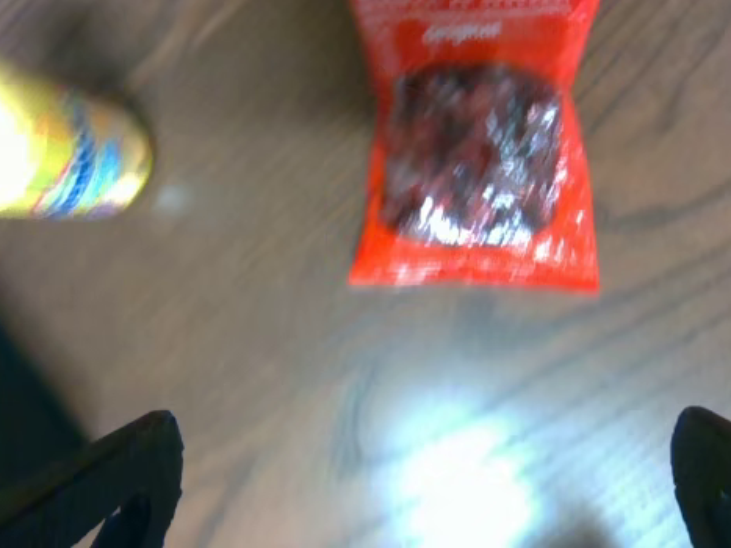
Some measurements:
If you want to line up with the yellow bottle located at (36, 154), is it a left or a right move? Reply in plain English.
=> To center on the yellow bottle located at (36, 154), the arm must translate left.
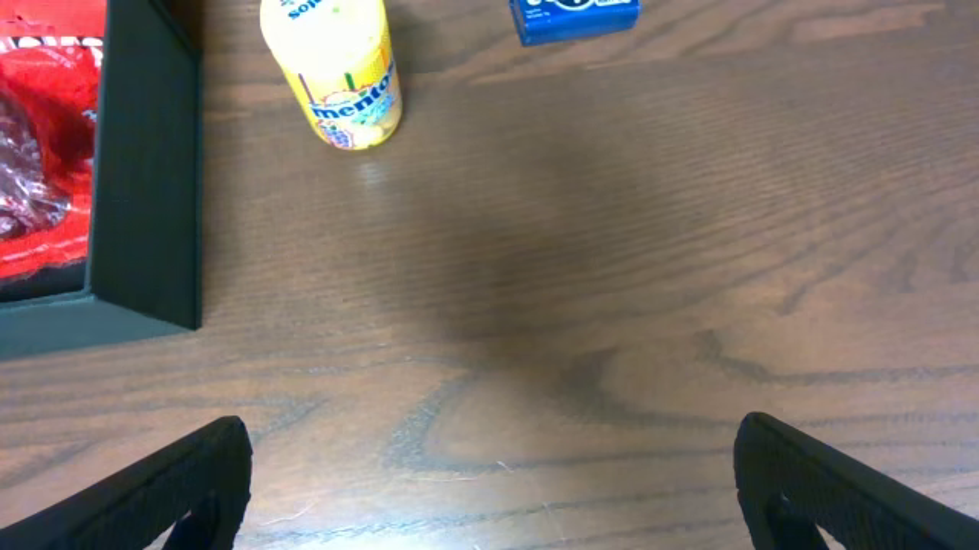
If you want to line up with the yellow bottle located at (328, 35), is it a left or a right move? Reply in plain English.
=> To center on the yellow bottle located at (328, 35), the arm must translate left.
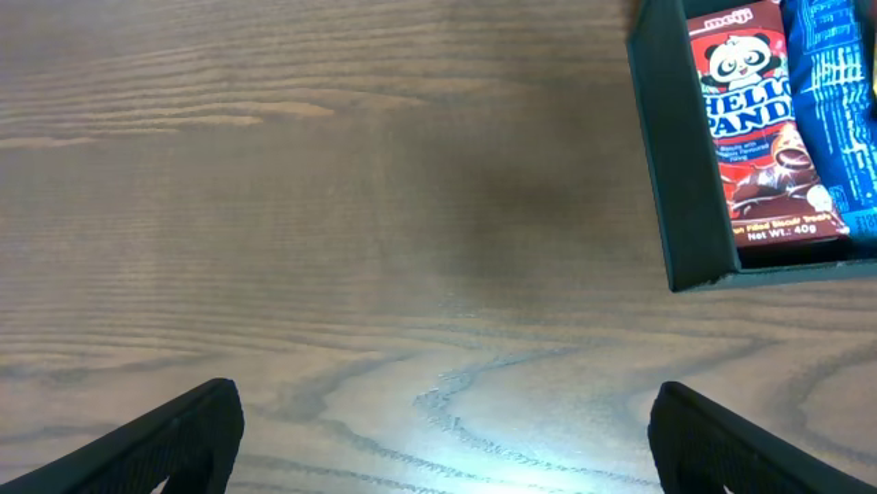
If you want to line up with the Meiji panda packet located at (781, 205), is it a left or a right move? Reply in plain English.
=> To center on the Meiji panda packet located at (781, 205), the arm must translate right.
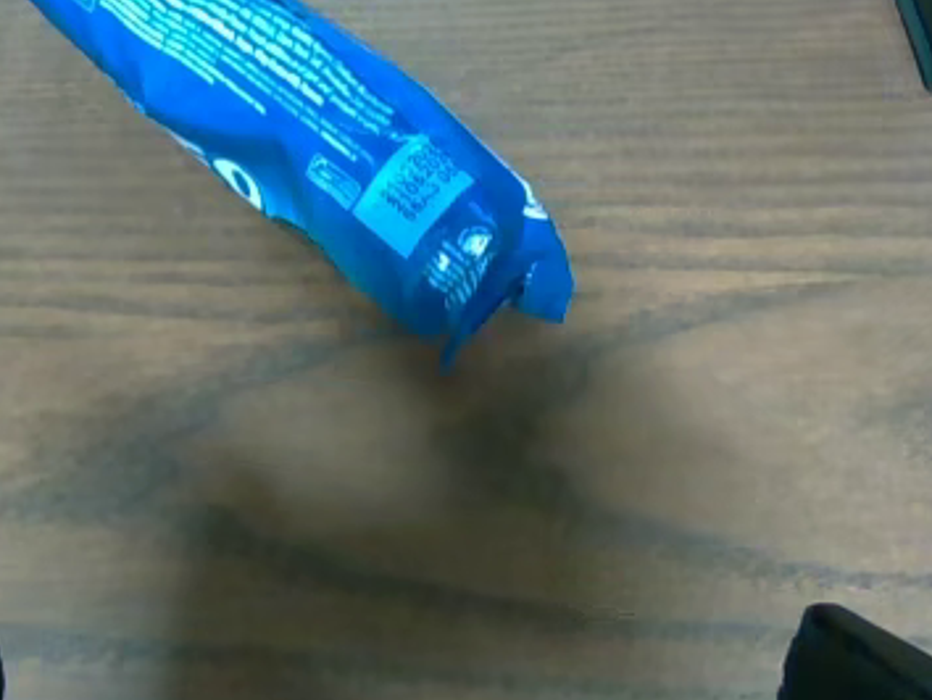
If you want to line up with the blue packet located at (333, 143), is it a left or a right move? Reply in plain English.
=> To center on the blue packet located at (333, 143), the arm must translate left.
